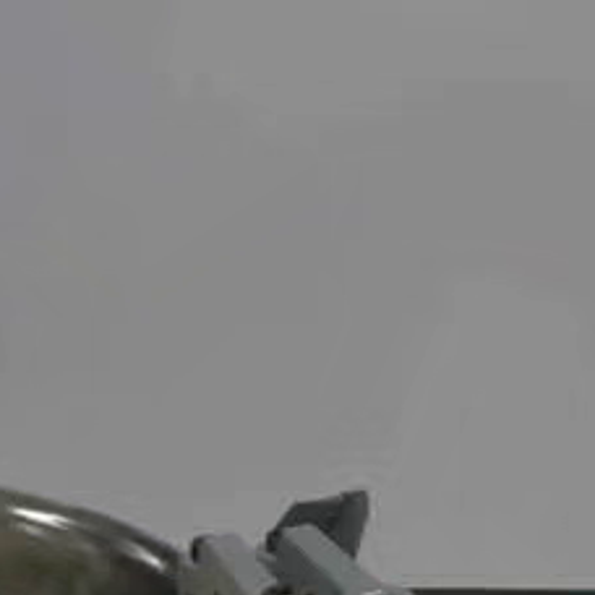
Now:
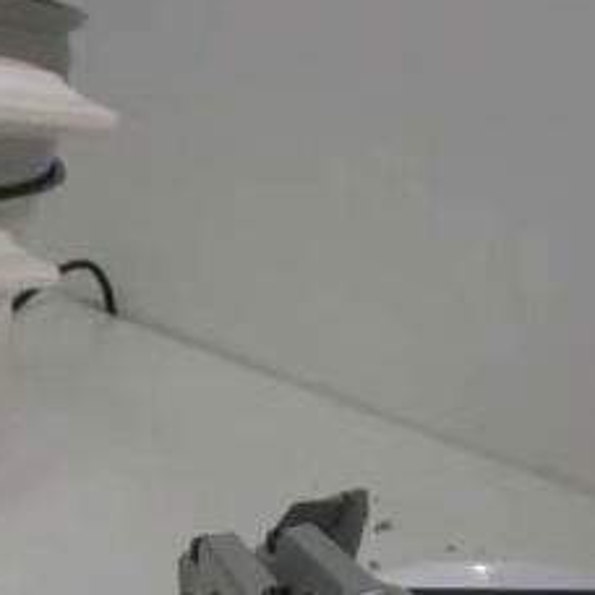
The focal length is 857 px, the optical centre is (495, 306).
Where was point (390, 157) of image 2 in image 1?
out of view
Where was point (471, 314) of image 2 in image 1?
out of view
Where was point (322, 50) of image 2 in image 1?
[553, 524]
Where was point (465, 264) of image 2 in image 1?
out of view
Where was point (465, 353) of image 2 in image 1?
out of view
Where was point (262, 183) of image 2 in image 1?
out of view
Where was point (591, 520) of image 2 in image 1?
out of view
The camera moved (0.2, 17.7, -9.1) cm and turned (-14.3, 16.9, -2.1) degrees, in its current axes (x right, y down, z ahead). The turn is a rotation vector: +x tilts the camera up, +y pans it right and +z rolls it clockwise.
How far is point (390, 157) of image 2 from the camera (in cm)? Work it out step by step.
Same point in image 1: out of view, so can't triangulate
Estimated depth ≈ 58.7 cm
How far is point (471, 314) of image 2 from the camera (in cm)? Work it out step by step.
Same point in image 1: out of view, so can't triangulate
Estimated depth ≈ 58.5 cm
